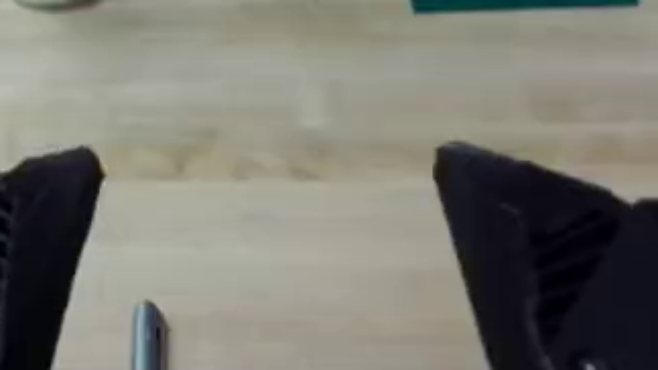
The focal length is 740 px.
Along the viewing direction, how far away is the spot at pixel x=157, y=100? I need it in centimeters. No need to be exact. The spot at pixel x=157, y=100 sits about 48 centimeters away.
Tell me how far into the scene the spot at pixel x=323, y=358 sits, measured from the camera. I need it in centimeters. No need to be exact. It's about 36 centimeters away.
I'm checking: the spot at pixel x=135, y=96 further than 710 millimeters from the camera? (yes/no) no
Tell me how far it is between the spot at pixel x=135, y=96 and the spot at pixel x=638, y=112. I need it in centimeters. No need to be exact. I'd say 32 centimeters.
